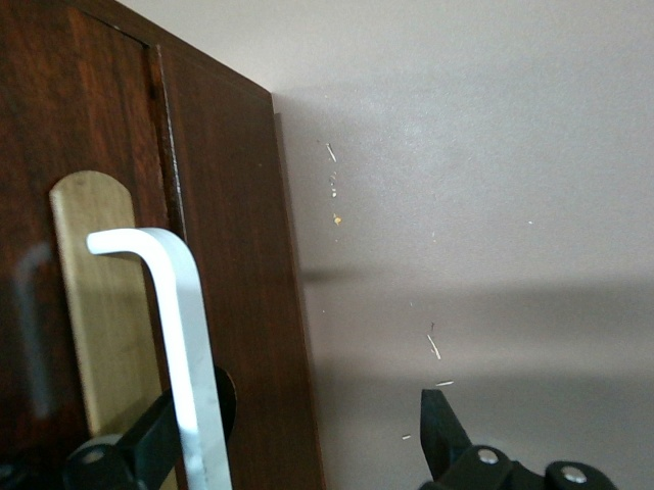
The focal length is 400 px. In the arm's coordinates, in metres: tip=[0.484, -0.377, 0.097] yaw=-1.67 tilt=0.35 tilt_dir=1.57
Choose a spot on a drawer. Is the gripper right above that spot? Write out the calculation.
Drawer: at (112, 306)
Where the gripper would land: (368, 324)
Error right in the image ≈ -0.049 m
Error up in the image ≈ 0.047 m
Image right, in the arm's axes = (cos(yaw), sin(yaw)) = (cos(-1.67), sin(-1.67)) = (-0.099, -0.995)
Image up, in the arm's axes = (-sin(yaw), cos(yaw)) = (0.995, -0.099)
Move = error right × image right + error up × image up = -0.049 × (-0.099, -0.995) + 0.047 × (0.995, -0.099) = (0.052, 0.044) m
New position = tip + move = (0.484, -0.377) + (0.052, 0.044) = (0.536, -0.333) m
Length of the move = √(0.052² + 0.044²) = 0.068 m
Lined up (within 0.02 m)? 0.068 ≥ 0.02, so no
